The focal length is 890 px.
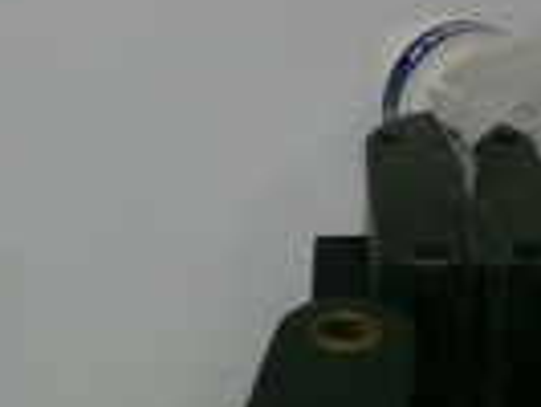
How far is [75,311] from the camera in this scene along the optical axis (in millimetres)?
158

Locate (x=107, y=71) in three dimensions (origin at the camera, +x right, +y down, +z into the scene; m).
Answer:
(-0.033, -0.028, 0.186)

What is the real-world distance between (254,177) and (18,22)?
0.075m

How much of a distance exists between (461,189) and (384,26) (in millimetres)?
88

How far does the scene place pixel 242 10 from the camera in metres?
0.185

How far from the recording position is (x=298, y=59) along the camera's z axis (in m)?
0.174

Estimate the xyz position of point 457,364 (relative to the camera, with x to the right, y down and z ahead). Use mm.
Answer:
(17, 14, 78)

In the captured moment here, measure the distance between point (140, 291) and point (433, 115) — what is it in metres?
0.065

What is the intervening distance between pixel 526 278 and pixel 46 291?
0.106m

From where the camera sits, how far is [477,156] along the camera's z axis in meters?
0.099

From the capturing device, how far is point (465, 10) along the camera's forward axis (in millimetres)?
169

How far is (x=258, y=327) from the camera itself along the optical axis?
5.78 inches

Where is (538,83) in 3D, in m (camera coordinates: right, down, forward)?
(0.039, -0.017, 0.123)

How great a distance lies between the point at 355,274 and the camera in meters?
0.089

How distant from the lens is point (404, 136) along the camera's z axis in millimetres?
107

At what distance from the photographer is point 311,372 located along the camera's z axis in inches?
2.69
